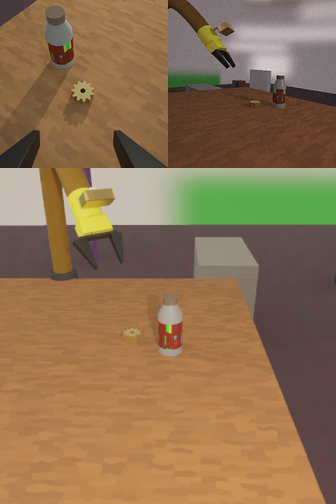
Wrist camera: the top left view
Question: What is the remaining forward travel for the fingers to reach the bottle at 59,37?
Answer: 5.9 inches

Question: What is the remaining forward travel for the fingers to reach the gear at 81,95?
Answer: 6.1 inches

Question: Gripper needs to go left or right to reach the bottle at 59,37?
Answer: Left

